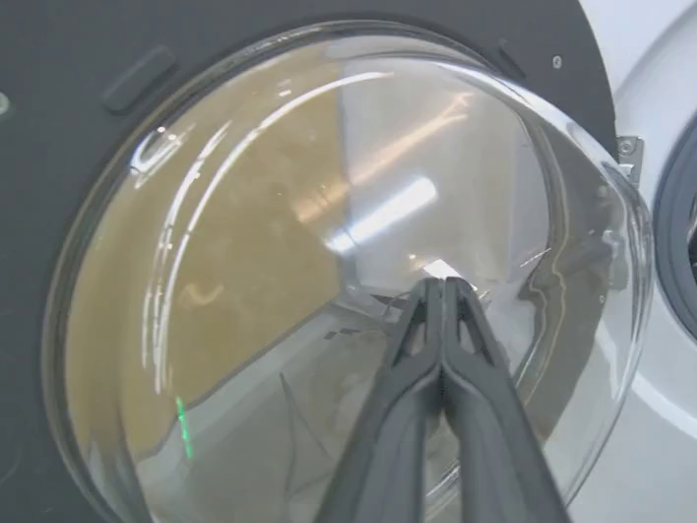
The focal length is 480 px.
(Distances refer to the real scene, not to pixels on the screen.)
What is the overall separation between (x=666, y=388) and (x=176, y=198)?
474 millimetres

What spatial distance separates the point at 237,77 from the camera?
0.192m

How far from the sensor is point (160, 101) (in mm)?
183

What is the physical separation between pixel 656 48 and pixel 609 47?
3.8cm

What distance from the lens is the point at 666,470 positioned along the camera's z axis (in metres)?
0.444

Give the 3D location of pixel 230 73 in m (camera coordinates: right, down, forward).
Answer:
(-0.043, -0.070, 0.191)

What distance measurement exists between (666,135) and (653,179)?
3.9cm

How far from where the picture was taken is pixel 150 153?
184mm

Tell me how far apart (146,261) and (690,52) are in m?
0.399

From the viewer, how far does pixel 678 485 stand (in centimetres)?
44.2

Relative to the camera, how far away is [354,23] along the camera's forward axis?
0.210 meters

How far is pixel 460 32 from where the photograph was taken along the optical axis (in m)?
0.230

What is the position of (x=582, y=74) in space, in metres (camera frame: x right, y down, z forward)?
(0.146, -0.120, 0.281)

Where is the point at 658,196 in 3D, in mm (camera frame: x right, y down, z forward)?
(267, -57, 374)

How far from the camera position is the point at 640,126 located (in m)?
0.364

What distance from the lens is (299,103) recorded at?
7.67 inches

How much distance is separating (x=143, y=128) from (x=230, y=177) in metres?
0.032
